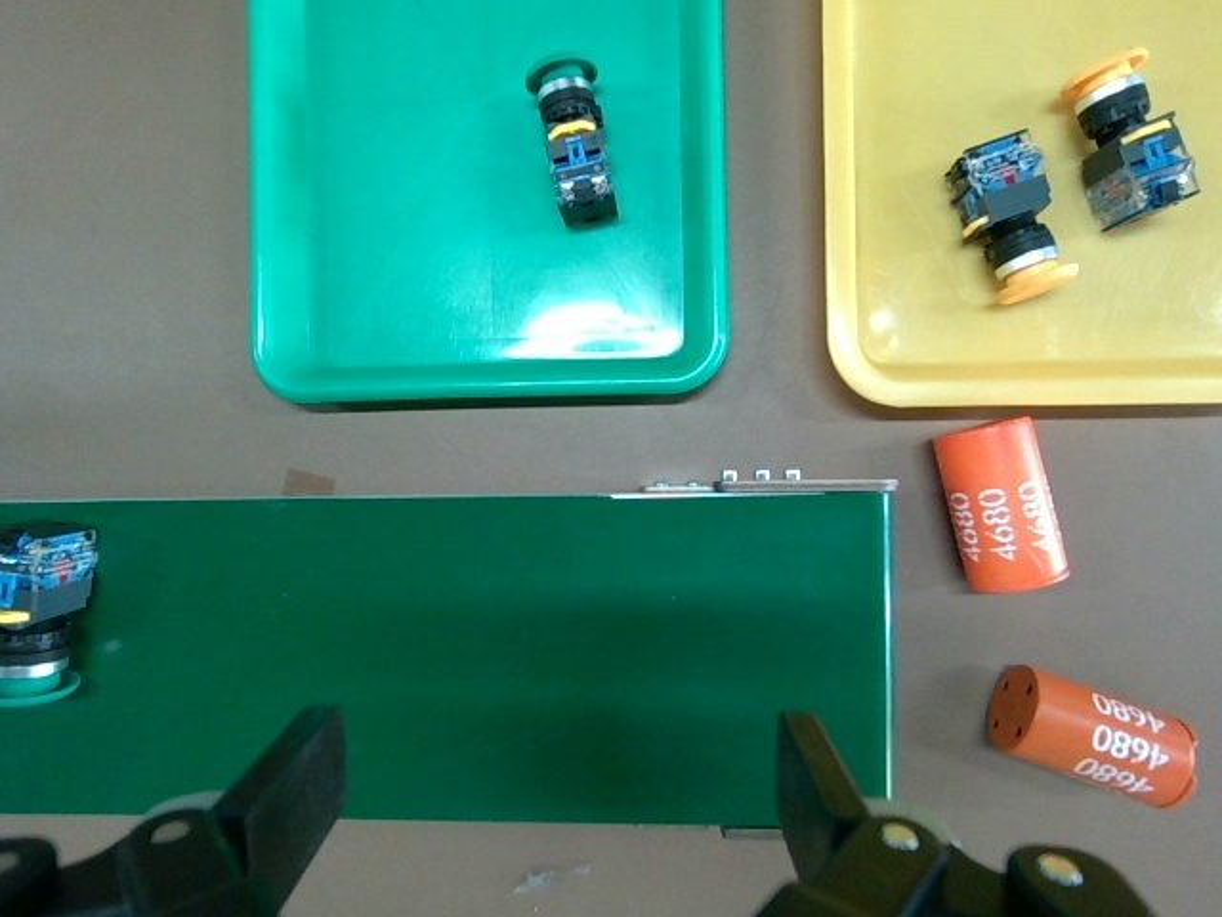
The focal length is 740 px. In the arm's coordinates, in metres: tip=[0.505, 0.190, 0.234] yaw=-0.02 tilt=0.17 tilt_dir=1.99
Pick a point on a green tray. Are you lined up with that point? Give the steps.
Green tray: pixel (417, 266)
Spot straight below the gripper: (617, 610)
Offset right in the picture ≈ -0.113 m
Offset up in the picture ≈ 0.180 m
Picture right, in the arm's axes = (cos(yaw), sin(yaw)) = (cos(-0.02), sin(-0.02)) = (1.000, -0.020)
Picture up, in the arm's axes = (-sin(yaw), cos(yaw)) = (0.020, 1.000)
Move = offset right · picture right + offset up · picture up = -0.113 · (1.000, -0.020) + 0.180 · (0.020, 1.000) = (-0.109, 0.182) m
Target = tip + move = (0.505, 0.190) + (-0.109, 0.182) = (0.396, 0.372) m
Distance to move = √((-0.109)² + 0.182²) = 0.212 m
Lined up (within 0.02 m)? 0.212 ≥ 0.02, so no
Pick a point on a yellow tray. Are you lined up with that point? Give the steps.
Yellow tray: pixel (930, 77)
Spot straight below the gripper: (617, 610)
Offset right in the picture ≈ 0.169 m
Offset up in the picture ≈ 0.271 m
Picture right, in the arm's axes = (cos(yaw), sin(yaw)) = (cos(-0.02), sin(-0.02)) = (1.000, -0.020)
Picture up, in the arm's axes = (-sin(yaw), cos(yaw)) = (0.020, 1.000)
Move = offset right · picture right + offset up · picture up = 0.169 · (1.000, -0.020) + 0.271 · (0.020, 1.000) = (0.174, 0.268) m
Target = tip + move = (0.505, 0.190) + (0.174, 0.268) = (0.679, 0.458) m
Distance to move = √(0.174² + 0.268²) = 0.320 m
Lined up (within 0.02 m)? 0.320 ≥ 0.02, so no
